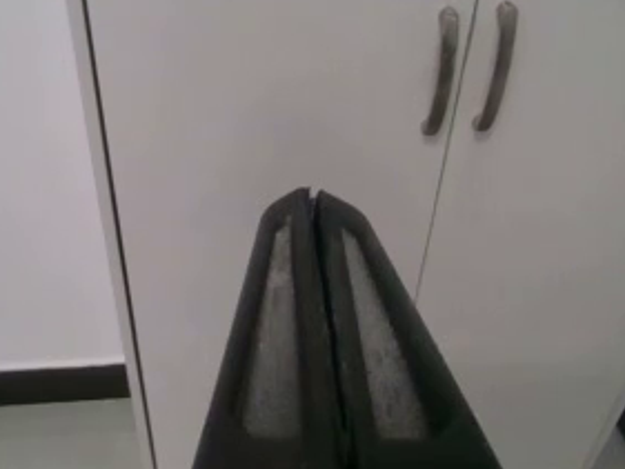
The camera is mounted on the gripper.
Please report the distance between the lens and pixel (203, 343). 59.2 centimetres or so.
Estimate how far from the lens pixel (41, 365) is. 95.6 centimetres or so.
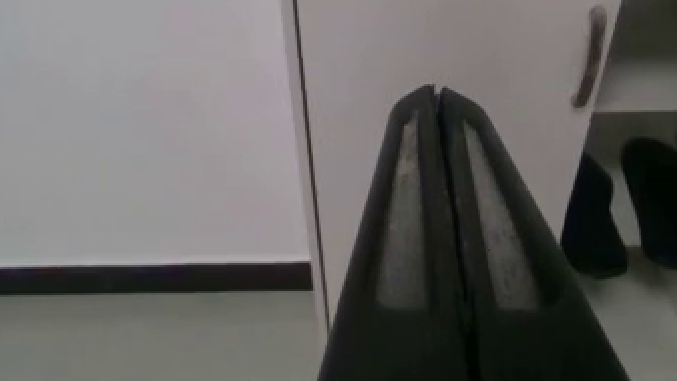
Please report the distance between the lens and pixel (231, 322). 107.0 centimetres or so.
Estimate how far from the lens pixel (562, 36) is. 46.6 centimetres or so.
